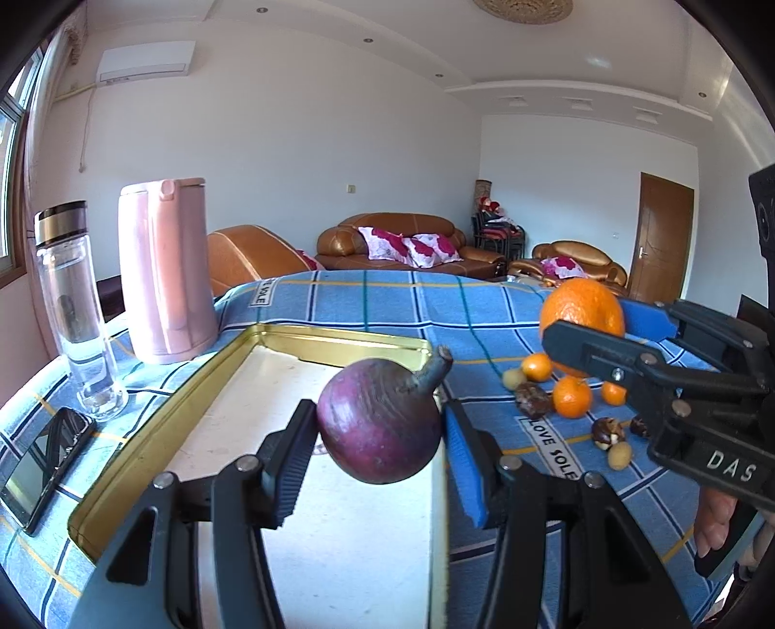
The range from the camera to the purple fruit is ten centimetres.
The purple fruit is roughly four centimetres across.
